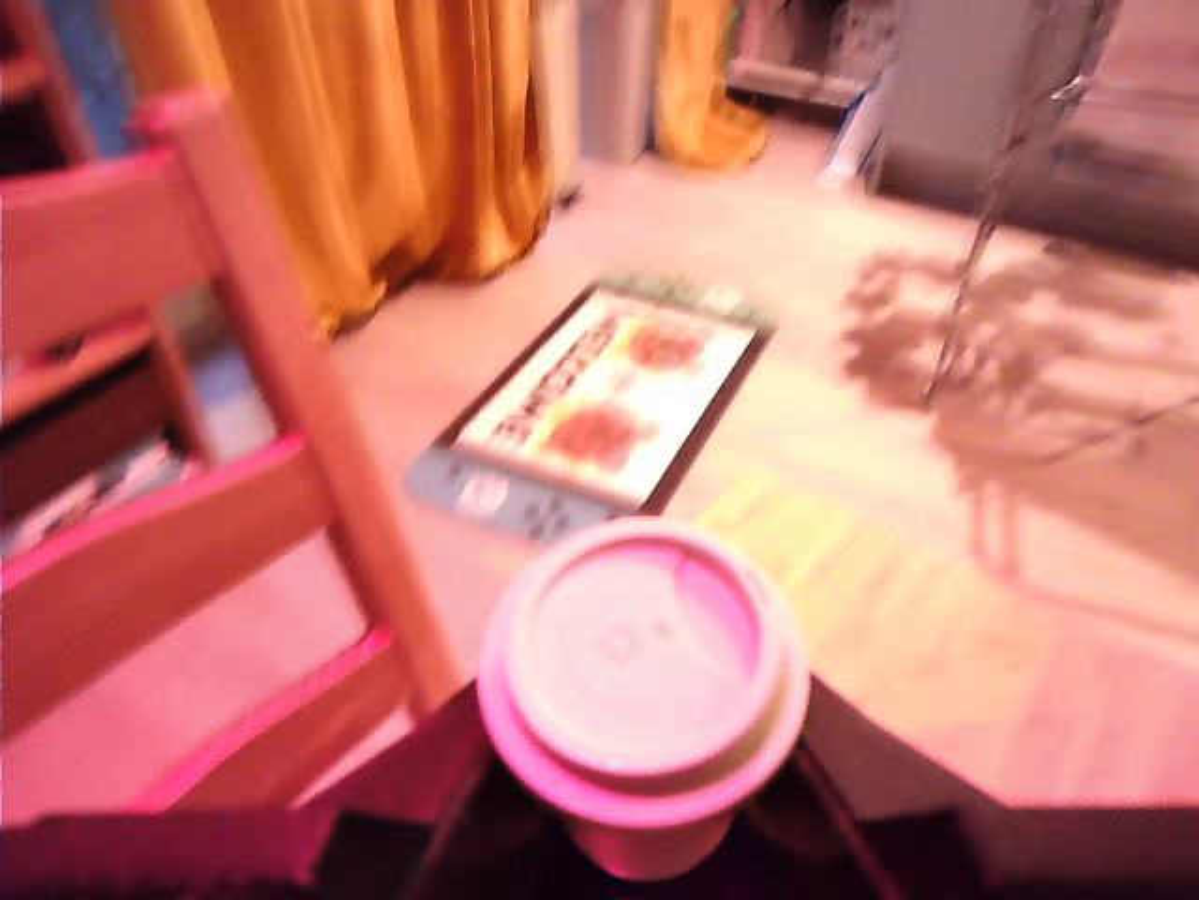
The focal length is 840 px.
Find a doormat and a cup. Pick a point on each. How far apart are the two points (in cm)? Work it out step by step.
Doormat: at (585, 435), depth ≈ 154.8 cm
Cup: at (647, 683), depth ≈ 8.5 cm
Difference in the image plane ≈ 7.5 cm
Depth difference = 154.8 - 8.5 = 146.3 cm
Straight-line distance = √(difference in the image plane² + depth difference²) = √(7.5² + 146.3²) = 146.5 cm
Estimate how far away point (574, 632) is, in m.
0.090
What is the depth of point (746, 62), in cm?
271.9
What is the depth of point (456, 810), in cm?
7.9
